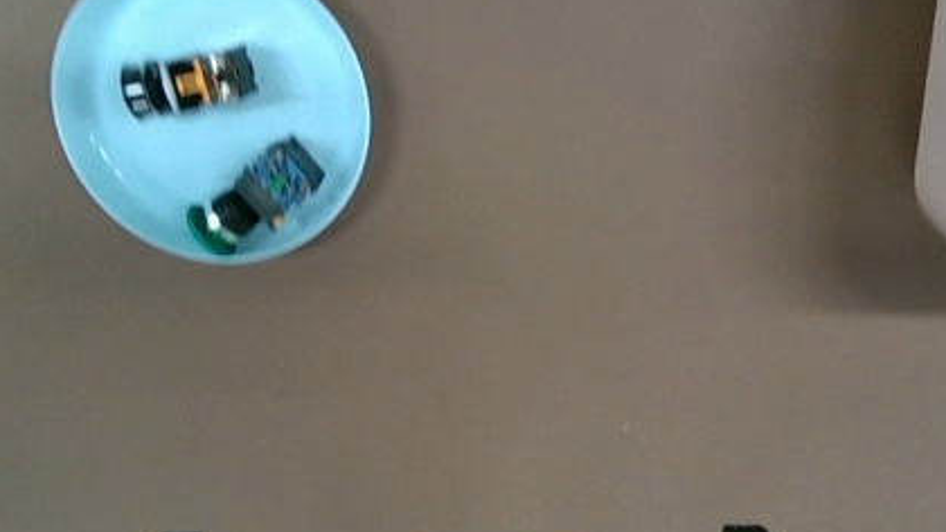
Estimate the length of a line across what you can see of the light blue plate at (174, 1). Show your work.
Actual span: about 18.4 cm
Opposite edges: (52, 104), (368, 104)
Apparent span = 368 - 52 = 316 px
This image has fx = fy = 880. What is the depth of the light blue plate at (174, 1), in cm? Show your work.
Depth = focal length * actual span / apparent span = 880 * 18.4 / 316 = 51.2 cm
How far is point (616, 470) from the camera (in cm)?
60.4
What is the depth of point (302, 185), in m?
0.514
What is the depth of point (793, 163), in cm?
53.5
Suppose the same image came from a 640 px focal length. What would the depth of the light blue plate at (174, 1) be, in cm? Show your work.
Depth = focal length * actual span / apparent span = 640 * 18.4 / 316 = 37.3 cm
